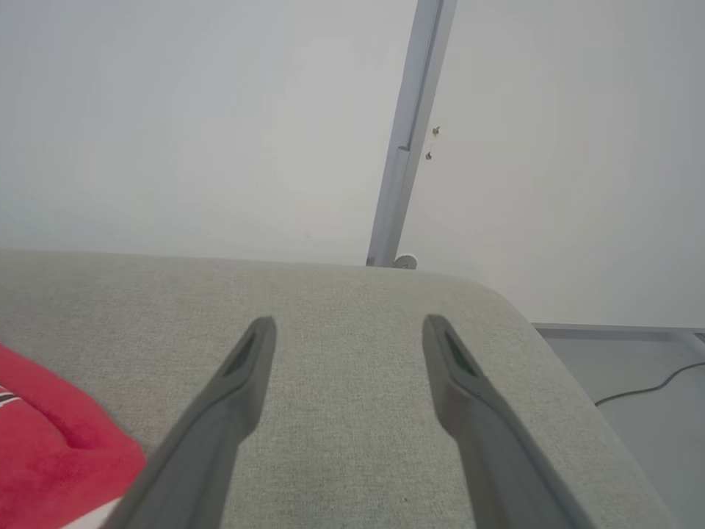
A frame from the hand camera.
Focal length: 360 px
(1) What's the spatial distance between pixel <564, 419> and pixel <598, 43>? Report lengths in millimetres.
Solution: Approx. 532 mm
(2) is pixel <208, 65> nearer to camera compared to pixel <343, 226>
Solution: Yes
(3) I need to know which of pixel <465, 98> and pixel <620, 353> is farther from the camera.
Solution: Pixel <620, 353>
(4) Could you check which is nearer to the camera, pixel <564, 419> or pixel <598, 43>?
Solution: Pixel <564, 419>
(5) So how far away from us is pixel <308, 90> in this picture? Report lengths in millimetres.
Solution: Approx. 460 mm
